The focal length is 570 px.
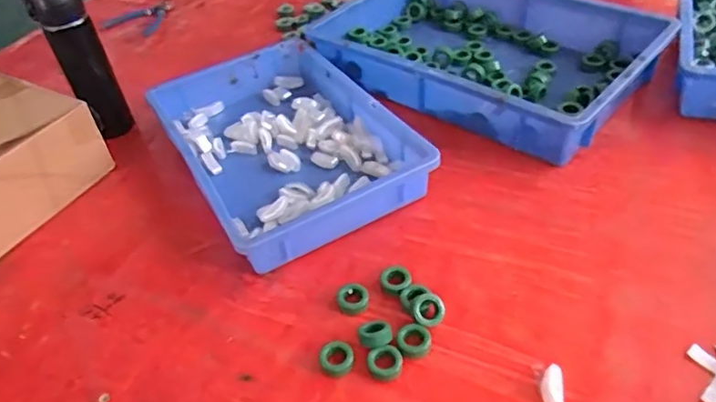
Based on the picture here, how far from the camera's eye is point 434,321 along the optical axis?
0.53 metres

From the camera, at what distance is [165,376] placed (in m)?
0.52

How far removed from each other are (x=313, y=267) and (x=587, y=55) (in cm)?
51.4

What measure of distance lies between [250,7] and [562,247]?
2.425 ft

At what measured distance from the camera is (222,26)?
3.331 ft

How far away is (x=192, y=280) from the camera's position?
597 millimetres

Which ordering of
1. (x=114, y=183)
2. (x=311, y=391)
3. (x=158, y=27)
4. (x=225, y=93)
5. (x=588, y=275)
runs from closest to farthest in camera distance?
1. (x=311, y=391)
2. (x=588, y=275)
3. (x=114, y=183)
4. (x=225, y=93)
5. (x=158, y=27)

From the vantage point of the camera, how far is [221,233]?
64.1cm

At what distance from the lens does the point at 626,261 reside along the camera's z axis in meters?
0.57

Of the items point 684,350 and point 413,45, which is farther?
point 413,45

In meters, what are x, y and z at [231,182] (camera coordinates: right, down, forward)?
(-0.166, -0.024, 0.748)

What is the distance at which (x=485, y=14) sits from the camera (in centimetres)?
90.5

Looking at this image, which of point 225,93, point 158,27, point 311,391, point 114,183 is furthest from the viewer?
point 158,27

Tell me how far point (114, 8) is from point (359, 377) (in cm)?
94.8

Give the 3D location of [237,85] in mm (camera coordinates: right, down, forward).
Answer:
(-177, -169, 835)

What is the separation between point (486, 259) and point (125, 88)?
64.8 cm

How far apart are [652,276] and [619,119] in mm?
263

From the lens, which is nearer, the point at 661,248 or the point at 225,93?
the point at 661,248

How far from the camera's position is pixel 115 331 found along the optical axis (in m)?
0.56

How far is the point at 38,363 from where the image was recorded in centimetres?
54.2

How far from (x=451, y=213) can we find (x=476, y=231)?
0.04 m

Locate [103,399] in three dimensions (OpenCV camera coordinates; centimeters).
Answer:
(-23.1, 18.0, 51.0)

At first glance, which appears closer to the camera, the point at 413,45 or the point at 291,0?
the point at 413,45
